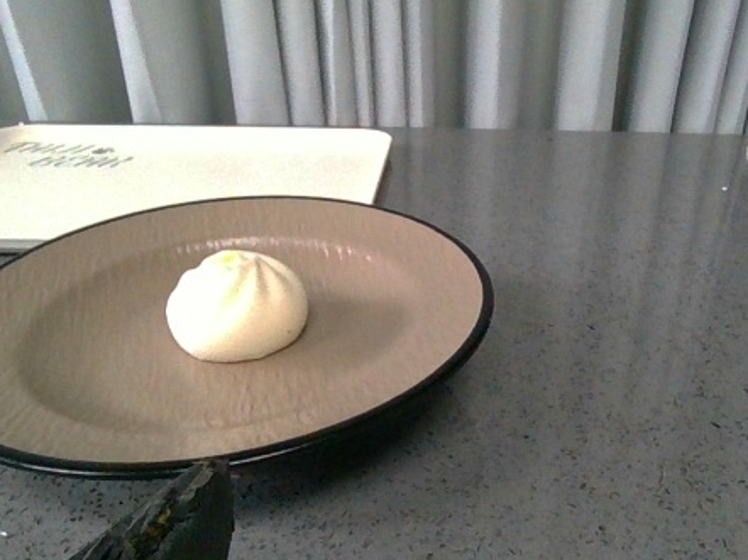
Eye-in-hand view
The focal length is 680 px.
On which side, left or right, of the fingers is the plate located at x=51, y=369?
left

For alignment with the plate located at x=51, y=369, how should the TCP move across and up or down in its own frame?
16.0 cm left, then 7.6 cm down

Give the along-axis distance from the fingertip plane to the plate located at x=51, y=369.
14.3 cm

